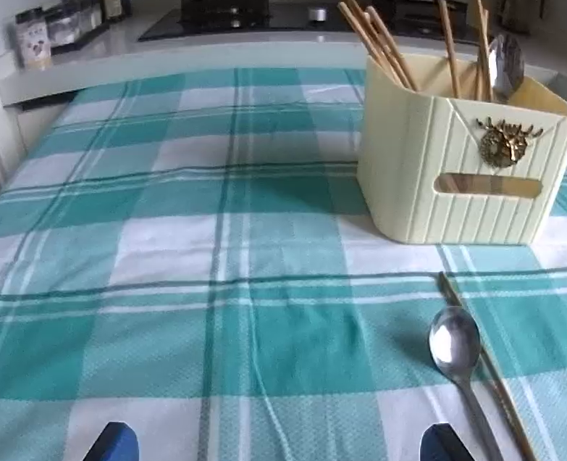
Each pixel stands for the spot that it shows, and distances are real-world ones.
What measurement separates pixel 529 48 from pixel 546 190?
78.5 cm

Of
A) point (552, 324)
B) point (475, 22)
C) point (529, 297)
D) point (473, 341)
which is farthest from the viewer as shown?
point (475, 22)

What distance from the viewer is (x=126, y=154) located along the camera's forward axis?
1.598 feet

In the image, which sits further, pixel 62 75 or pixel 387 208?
pixel 62 75

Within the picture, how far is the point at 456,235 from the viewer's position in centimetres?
34.4

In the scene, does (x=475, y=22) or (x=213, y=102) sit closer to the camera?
(x=213, y=102)

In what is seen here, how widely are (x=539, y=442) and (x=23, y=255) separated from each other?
1.343ft

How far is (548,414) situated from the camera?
220 millimetres

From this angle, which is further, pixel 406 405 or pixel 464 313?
pixel 464 313

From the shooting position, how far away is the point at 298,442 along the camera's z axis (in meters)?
0.21

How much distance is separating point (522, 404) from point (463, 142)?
0.18 meters

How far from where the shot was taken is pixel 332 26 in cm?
78.2

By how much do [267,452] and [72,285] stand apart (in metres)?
0.20

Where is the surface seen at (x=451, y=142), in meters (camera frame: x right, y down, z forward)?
(0.116, -0.065, 0.295)

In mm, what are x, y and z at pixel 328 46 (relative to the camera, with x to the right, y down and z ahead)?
(73, -306, 695)

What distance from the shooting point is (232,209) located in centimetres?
38.5

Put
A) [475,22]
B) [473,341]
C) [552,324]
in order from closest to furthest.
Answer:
[473,341] < [552,324] < [475,22]

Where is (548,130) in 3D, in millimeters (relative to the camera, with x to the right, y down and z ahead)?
(195, -83, 288)

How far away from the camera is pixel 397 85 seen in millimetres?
293

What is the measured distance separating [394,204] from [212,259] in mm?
144

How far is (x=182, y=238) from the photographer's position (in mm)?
354

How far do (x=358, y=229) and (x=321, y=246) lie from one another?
40mm

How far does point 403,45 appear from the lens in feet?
2.31
